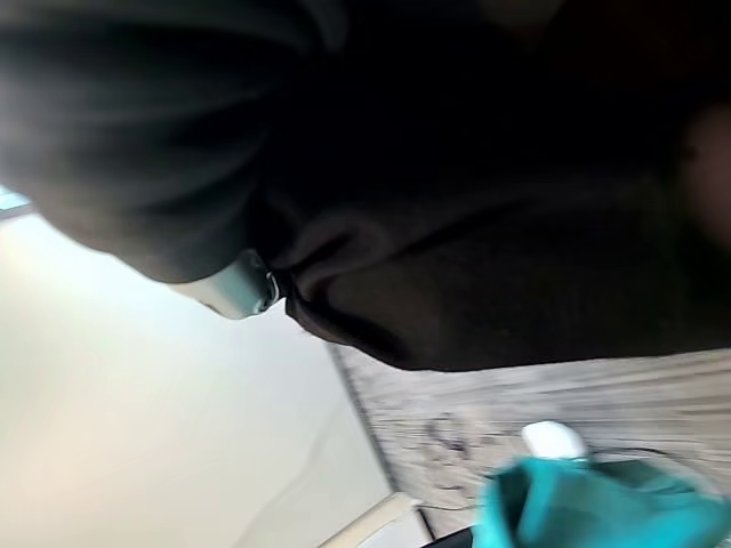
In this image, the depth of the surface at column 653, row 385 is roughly 0.684 m.
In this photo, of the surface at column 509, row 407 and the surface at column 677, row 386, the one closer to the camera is the surface at column 677, row 386.
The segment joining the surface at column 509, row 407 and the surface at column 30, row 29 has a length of 1.126 m.
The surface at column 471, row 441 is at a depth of 1.177 m.
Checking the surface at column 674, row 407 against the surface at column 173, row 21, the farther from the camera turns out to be the surface at column 674, row 407.
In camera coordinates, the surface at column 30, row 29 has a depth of 0.095 m.
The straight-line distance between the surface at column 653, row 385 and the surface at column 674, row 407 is 0.048 m.
